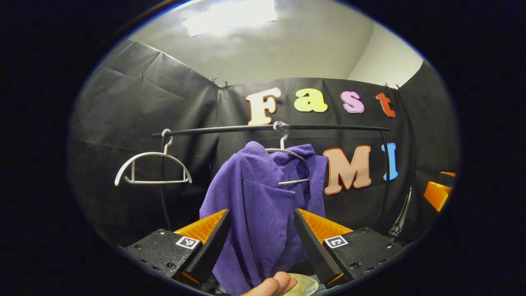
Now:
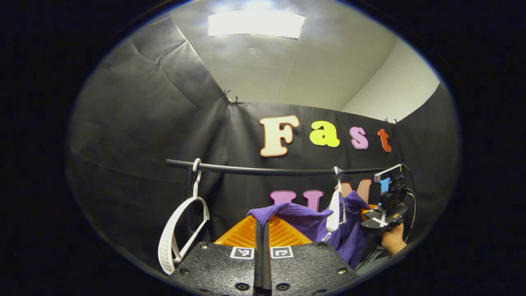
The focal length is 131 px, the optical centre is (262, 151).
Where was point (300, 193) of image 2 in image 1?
hidden
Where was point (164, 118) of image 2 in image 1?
[157, 111]
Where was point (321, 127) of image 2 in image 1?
[306, 94]
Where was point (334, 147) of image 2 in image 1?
[321, 112]
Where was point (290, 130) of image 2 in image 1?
[273, 101]
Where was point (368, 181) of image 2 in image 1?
[366, 148]
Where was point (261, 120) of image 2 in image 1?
[247, 97]
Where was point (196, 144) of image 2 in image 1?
[187, 125]
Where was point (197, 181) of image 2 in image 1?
[168, 143]
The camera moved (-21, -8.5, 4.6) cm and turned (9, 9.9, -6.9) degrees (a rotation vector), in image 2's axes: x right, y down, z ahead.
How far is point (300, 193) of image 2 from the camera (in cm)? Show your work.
Match in image 1: hidden, so can't triangulate
Depth by eye ≈ 65.7 cm
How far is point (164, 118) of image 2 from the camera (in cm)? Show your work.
Match in image 1: (157, 111)
Lens distortion: too large to triangulate
Depth by eye ≈ 32.9 cm
